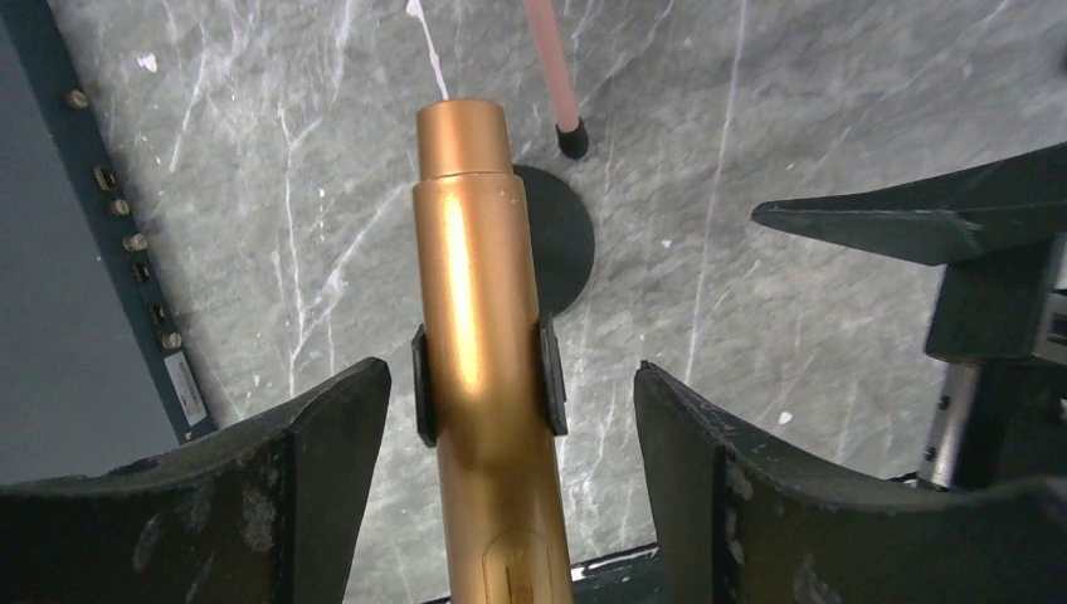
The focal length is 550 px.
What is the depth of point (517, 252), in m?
0.146
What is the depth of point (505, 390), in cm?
14.1
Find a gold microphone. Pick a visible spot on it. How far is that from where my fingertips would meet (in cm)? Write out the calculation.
Where the fingertips would meet: pixel (509, 369), depth ≈ 14.9 cm
Gold microphone: pixel (483, 383), depth ≈ 14.0 cm
Forward = object depth - fingertip depth = 14.0 - 14.9 = -0.9 cm
Right of the fingertips ≈ -0.6 cm
Down from the fingertips ≈ 0.3 cm
Straight-line distance = sqrt(forward^2 + right^2 + down^2) = sqrt((-0.9)^2 + (-0.6)^2 + 0.3^2) = 1.1 cm
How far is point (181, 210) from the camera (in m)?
0.369
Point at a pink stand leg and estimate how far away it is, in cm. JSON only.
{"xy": [558, 62], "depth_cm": 29.2}
